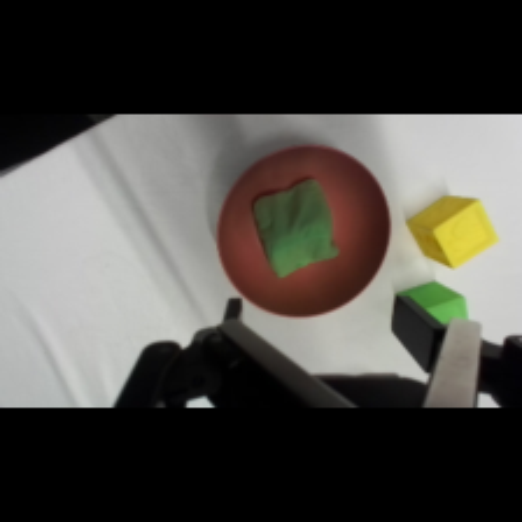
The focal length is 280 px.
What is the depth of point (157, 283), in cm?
35.1
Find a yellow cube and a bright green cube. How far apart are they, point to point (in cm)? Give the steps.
Yellow cube: pixel (453, 231), depth ~ 30.0 cm
Bright green cube: pixel (439, 301), depth ~ 32.8 cm
Offset across the image ~ 7.8 cm
Depth offset = 32.8 - 30.0 = 2.8 cm
Straight-line distance = sqrt(offset across the image**2 + depth offset**2) = sqrt(7.8**2 + 2.8**2) = 8.3 cm
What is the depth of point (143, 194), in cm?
31.9
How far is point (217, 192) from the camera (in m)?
0.323
